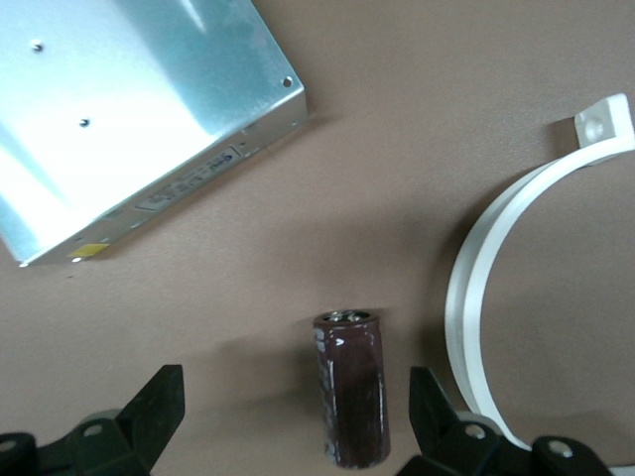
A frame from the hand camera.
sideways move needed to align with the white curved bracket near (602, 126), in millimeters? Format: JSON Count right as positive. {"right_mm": 134}
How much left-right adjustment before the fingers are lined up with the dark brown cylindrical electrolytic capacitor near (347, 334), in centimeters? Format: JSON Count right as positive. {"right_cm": 2.2}
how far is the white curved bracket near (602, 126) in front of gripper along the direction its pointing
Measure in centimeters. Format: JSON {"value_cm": 1.3}
